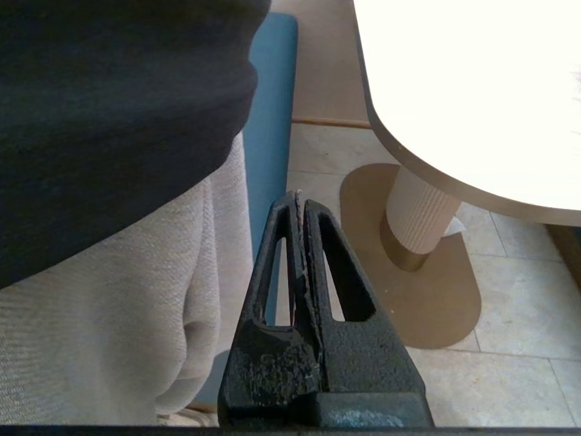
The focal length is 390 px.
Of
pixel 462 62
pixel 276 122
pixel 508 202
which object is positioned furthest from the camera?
pixel 276 122

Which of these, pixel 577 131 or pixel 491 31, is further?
pixel 491 31

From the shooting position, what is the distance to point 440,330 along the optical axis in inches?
40.52

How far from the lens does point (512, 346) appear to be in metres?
1.068

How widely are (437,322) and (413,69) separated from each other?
2.469 ft

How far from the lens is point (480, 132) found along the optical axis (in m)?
0.409

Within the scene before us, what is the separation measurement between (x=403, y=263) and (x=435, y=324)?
7.24 inches

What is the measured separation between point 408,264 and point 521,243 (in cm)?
45.0

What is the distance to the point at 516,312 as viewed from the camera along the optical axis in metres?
1.138

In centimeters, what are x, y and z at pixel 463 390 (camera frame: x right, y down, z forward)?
(41.7, 41.8, 97.2)

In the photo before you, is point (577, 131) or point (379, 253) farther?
point (379, 253)

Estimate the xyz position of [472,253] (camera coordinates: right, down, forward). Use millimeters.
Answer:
(563, 111, 1262)

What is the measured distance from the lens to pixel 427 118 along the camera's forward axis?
41.6cm

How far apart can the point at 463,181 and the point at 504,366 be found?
2.904 feet

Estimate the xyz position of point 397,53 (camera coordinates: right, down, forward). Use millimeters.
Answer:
(135, -210, 513)

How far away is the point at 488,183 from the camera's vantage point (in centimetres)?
35.4

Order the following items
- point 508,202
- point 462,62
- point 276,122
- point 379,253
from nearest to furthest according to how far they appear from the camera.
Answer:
point 508,202, point 462,62, point 276,122, point 379,253

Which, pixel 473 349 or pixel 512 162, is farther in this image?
pixel 473 349

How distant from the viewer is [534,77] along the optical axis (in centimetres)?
50.6

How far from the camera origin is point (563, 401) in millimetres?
984

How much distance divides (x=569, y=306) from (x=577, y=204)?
101.8cm

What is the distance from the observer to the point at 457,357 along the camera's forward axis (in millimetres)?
1030

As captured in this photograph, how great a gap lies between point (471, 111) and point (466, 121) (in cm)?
2.3
